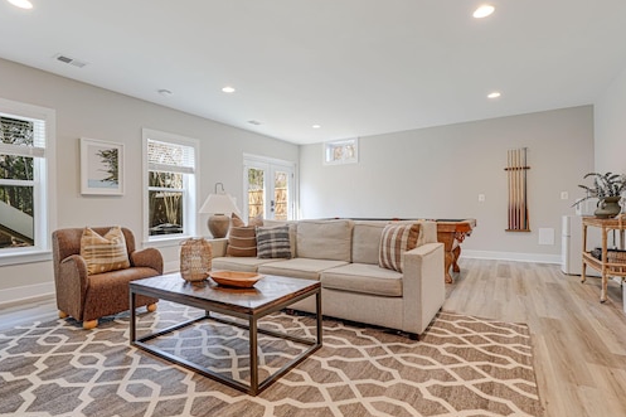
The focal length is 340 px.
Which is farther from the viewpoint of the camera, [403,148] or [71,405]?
[403,148]

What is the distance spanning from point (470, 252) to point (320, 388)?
5.47 metres

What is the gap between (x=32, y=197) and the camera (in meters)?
3.79

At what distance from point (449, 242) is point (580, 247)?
1.95 m

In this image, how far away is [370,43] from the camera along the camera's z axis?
326cm

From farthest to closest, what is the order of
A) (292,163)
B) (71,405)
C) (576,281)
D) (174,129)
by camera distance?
(292,163)
(174,129)
(576,281)
(71,405)

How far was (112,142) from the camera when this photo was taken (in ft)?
14.5

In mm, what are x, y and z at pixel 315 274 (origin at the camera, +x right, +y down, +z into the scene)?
(17, 562, 2895)

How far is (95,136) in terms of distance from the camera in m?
4.26

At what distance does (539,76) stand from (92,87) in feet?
18.5

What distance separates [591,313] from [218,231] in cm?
399

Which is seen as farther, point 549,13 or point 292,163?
point 292,163

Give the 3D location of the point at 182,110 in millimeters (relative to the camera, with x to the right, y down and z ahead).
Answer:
(-2118, -1587, 5344)

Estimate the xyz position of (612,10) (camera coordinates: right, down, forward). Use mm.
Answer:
(2460, -1628, 2811)

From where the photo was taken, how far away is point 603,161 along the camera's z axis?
16.2 ft

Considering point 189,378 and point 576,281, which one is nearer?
point 189,378

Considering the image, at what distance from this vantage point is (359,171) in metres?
7.65

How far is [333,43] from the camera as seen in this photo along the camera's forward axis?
128 inches

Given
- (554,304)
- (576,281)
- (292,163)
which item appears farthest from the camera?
(292,163)

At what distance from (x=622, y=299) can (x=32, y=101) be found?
656 centimetres

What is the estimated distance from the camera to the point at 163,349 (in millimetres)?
2341

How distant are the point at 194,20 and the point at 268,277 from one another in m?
2.25

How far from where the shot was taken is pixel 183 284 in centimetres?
235
